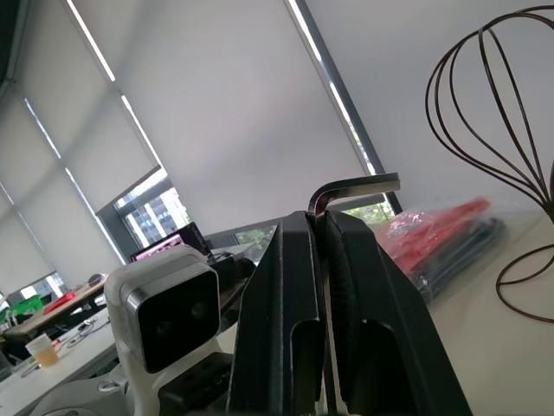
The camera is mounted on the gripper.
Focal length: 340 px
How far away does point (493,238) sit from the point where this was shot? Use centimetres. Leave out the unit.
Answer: 50.6
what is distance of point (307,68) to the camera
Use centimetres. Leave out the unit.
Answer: 115.7
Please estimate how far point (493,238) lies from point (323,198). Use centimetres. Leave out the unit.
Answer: 51.5
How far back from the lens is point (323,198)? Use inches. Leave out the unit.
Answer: 3.9
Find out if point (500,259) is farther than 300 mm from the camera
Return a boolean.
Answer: true
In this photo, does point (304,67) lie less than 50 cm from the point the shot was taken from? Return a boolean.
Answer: false
